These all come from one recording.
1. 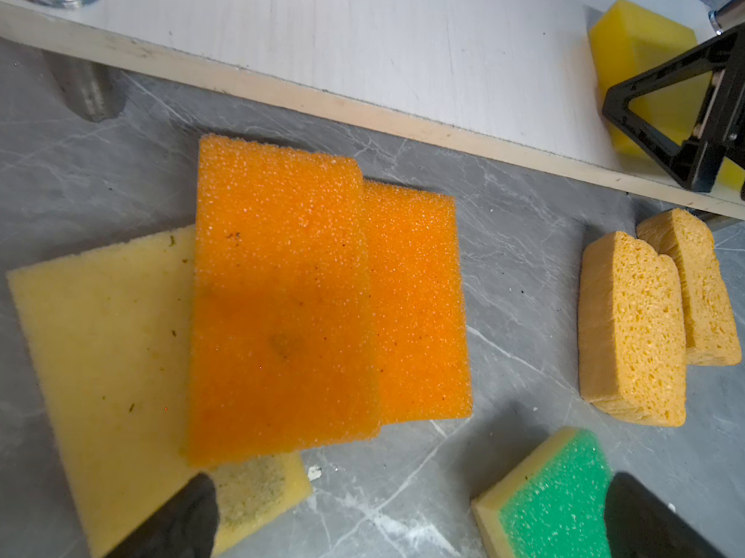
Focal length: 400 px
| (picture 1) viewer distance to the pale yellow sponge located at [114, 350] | 146mm |
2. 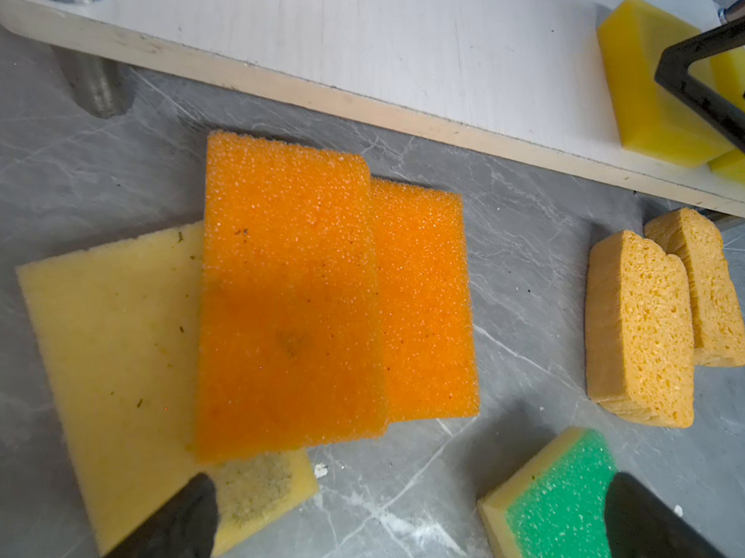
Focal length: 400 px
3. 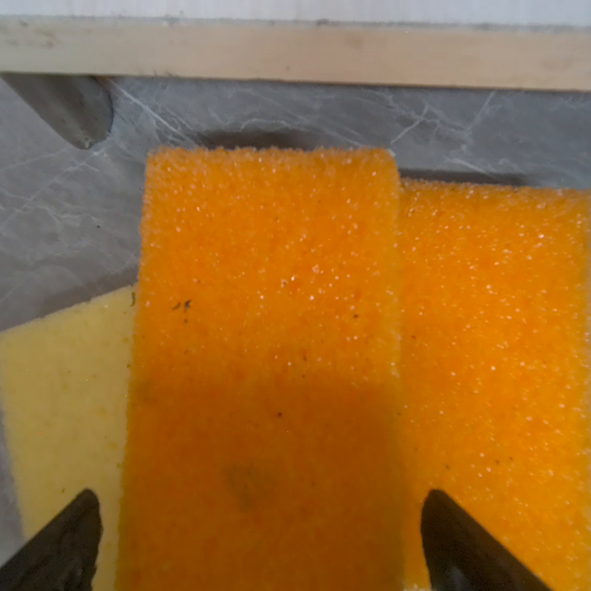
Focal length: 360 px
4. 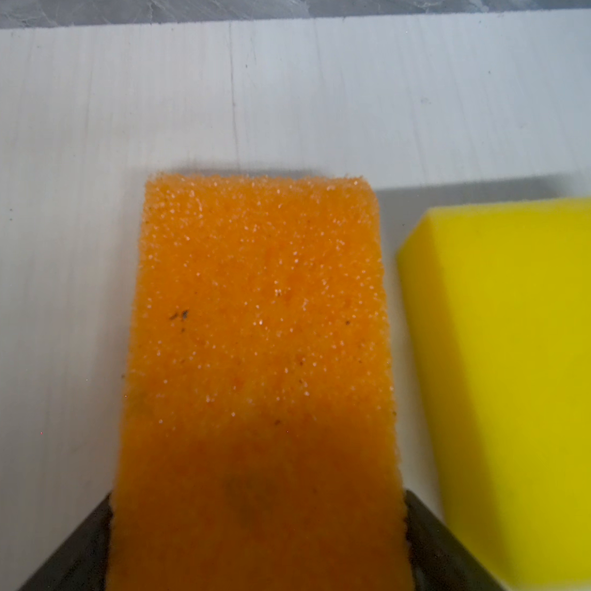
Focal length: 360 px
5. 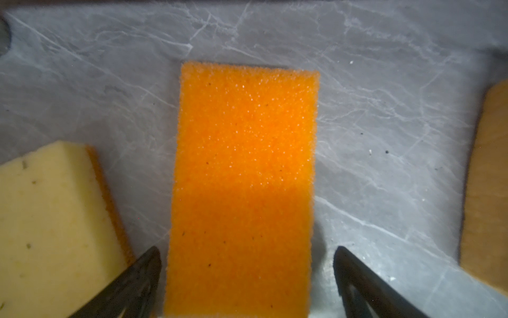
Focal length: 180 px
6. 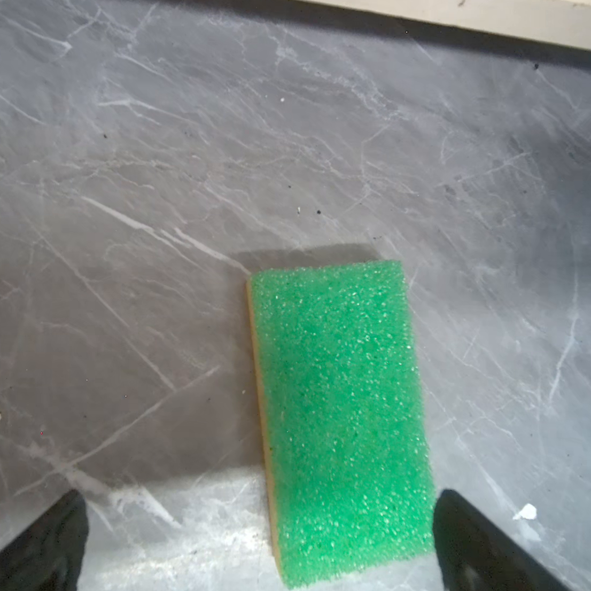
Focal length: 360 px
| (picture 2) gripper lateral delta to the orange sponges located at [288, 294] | Left 46mm |
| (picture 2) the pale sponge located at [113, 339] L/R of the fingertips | Left |
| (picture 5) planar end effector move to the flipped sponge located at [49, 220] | Left 91mm, then up 25mm |
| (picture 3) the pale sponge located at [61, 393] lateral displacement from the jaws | Left 61mm |
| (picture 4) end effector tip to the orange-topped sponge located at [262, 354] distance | 41mm |
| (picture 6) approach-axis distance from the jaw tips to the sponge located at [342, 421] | 50mm |
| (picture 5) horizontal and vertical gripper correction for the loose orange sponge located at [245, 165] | Left 0mm, then up 45mm |
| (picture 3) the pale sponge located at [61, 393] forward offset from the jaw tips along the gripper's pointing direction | 28mm |
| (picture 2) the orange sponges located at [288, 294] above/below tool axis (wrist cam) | Up 9mm |
